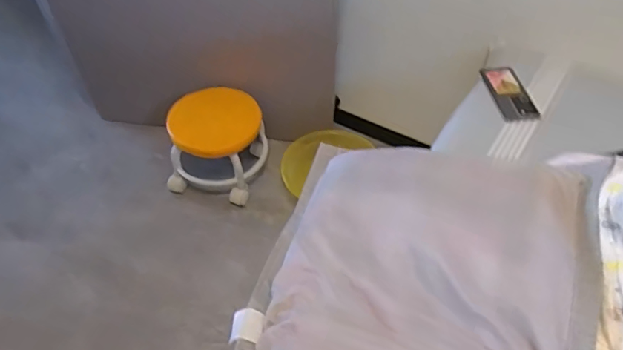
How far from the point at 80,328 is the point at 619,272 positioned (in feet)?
3.861

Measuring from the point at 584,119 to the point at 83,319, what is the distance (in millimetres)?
1261

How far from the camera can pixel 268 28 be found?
1.245 metres

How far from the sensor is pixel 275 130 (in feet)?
4.588

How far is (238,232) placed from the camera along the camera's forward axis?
1.302m

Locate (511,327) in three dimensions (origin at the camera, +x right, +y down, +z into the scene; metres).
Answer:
(0.240, 0.183, 0.561)

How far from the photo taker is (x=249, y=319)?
0.614 meters

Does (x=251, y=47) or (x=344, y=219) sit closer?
(x=344, y=219)

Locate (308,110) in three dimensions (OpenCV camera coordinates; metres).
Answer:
(-0.010, -0.184, 1.341)

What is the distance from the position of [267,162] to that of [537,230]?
970mm

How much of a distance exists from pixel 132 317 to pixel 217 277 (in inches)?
9.15

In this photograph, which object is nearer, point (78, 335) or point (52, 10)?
point (78, 335)

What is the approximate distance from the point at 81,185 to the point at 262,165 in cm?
57.1

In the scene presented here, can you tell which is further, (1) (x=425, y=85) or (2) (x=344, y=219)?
(1) (x=425, y=85)

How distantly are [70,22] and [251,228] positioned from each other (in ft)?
2.799

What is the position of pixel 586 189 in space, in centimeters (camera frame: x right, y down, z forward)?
(39.1, 2.1, 66.5)

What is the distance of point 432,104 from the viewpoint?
54.63 inches

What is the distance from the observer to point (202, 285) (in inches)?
48.19

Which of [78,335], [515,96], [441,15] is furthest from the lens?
[441,15]

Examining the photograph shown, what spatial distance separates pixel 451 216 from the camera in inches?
24.95

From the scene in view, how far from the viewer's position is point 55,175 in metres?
1.481

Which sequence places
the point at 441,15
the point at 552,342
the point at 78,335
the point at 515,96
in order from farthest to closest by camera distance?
the point at 441,15, the point at 78,335, the point at 515,96, the point at 552,342

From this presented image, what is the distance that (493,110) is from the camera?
95.0cm
